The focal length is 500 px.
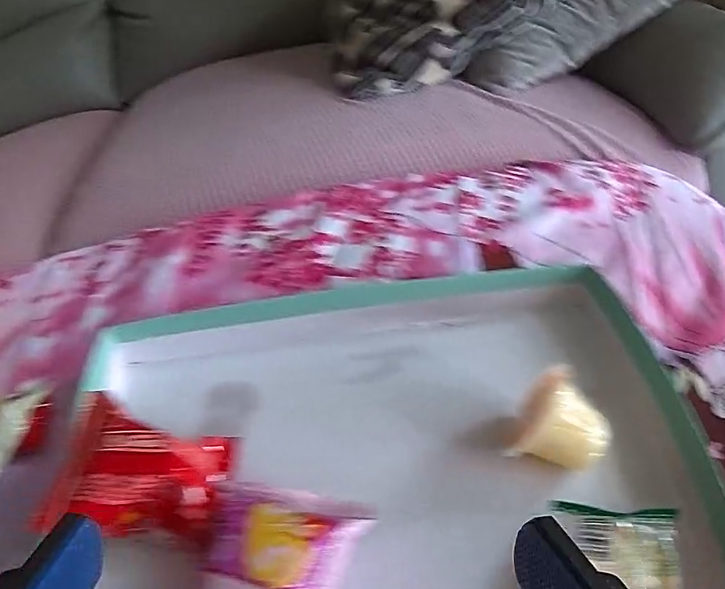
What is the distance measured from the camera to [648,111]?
0.54 metres

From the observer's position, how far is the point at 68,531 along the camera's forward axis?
81 mm

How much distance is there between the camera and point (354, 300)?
0.901 feet

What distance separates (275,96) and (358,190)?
0.819 feet

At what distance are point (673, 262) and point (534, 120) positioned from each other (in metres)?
0.25

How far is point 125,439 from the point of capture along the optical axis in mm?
176

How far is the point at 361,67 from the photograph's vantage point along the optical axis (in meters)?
0.53

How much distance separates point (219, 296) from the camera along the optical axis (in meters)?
0.31

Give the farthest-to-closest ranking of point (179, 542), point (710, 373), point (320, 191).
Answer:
point (320, 191)
point (710, 373)
point (179, 542)

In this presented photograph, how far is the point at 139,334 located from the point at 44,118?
810 millimetres

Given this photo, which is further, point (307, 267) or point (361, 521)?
point (307, 267)

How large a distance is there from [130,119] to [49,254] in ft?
1.09

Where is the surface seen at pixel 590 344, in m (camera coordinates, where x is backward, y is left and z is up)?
(-0.264, -0.132, -0.025)

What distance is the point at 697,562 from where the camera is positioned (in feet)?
0.52

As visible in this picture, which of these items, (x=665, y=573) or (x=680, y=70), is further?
(x=680, y=70)

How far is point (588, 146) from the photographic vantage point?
19.53 inches

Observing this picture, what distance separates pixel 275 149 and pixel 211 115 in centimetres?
15.6

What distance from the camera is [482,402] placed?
0.794 feet

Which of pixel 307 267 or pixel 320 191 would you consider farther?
pixel 320 191

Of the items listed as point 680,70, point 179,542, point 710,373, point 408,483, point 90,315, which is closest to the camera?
point 179,542

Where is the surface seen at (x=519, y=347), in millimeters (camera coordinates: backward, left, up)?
(-269, -89, -27)

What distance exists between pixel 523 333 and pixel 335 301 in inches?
4.32

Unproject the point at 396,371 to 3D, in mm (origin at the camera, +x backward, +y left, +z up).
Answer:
(-261, -18, -40)
